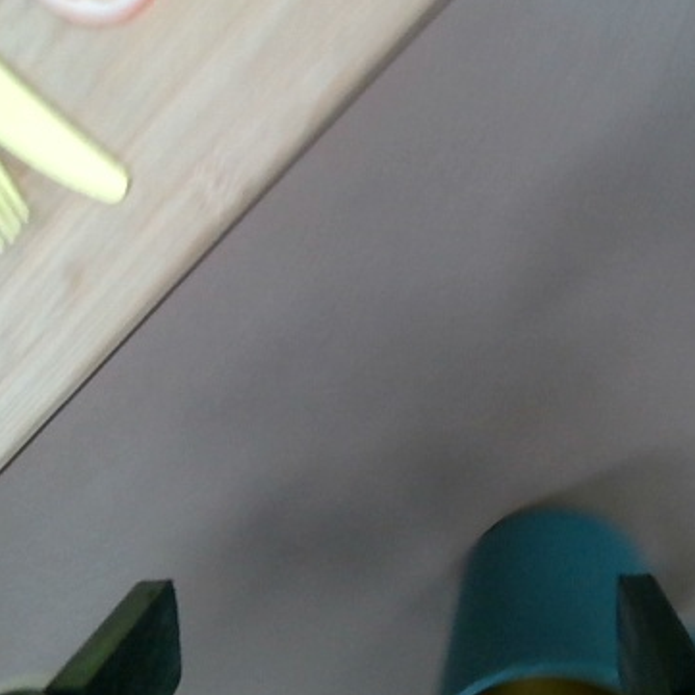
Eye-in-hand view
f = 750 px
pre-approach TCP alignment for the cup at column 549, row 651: 3.9 cm right, 3.4 cm down
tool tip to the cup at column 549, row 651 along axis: 3.2 cm
